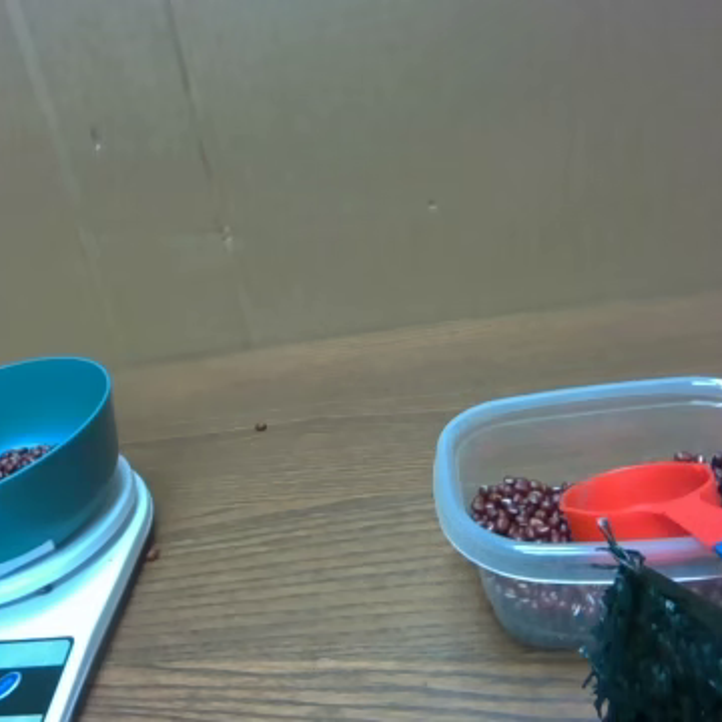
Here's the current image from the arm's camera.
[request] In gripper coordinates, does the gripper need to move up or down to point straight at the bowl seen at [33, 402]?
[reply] down
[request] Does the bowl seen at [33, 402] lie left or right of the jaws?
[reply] left
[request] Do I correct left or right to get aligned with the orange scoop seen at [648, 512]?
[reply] right
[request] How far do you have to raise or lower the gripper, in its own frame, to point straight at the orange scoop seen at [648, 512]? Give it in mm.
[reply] down by 91 millimetres
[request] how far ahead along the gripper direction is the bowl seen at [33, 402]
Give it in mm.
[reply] 325 millimetres
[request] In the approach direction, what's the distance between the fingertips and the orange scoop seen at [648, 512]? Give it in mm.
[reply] 137 millimetres
